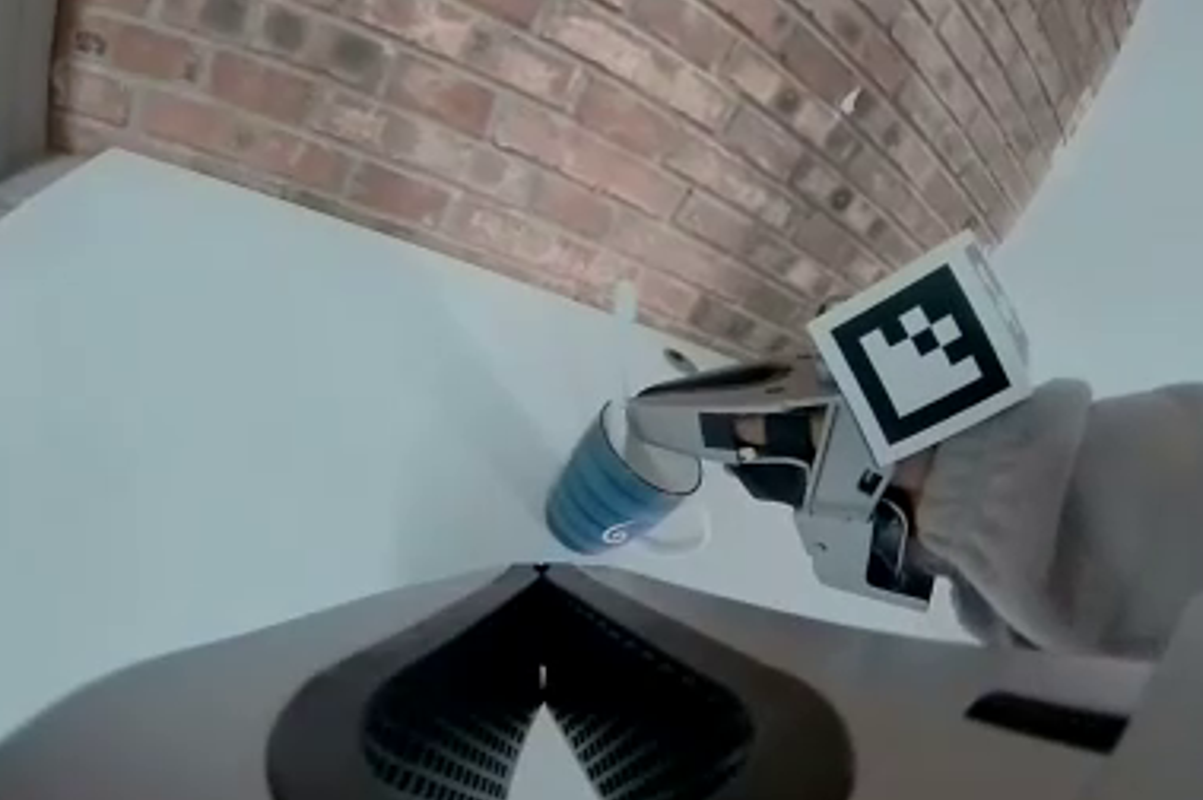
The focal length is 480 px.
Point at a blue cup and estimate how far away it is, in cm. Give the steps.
Pixel: (617, 490)
Opposite edges: (569, 460), (661, 523)
Span in the image = √((661 - 569)² + (523 - 460)²) = 112 px
Physical span ≈ 6.6 cm
Depth = focal length · physical span / span in the image = 480 · 6.6 / 112 = 28.3 cm
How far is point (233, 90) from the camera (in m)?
0.396
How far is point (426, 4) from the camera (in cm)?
38.5
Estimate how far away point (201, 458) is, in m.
0.238
